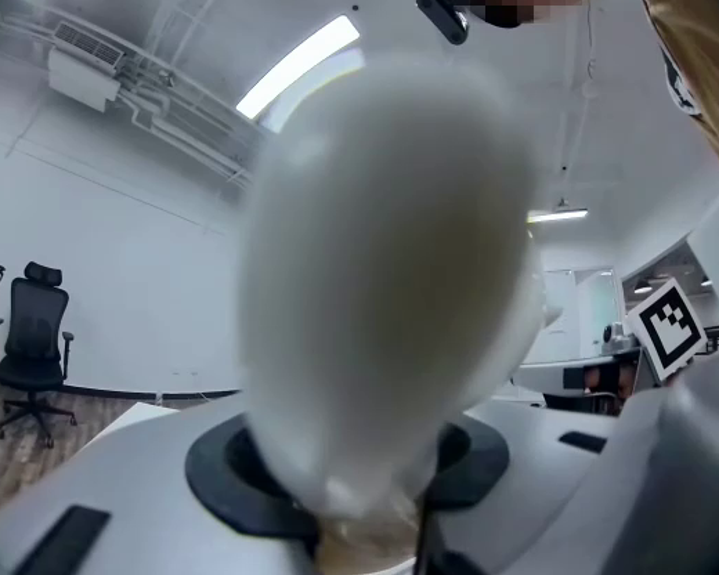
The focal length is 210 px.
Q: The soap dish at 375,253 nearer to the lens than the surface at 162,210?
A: Yep
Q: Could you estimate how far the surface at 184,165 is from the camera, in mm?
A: That's 1903 millimetres.
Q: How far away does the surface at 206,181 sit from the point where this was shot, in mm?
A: It's roughly 2195 millimetres from the lens.
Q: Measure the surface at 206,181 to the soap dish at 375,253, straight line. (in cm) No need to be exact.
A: They're about 327 centimetres apart.
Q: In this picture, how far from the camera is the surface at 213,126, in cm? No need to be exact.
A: Maybe 196 centimetres.
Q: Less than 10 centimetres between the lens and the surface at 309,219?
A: Yep
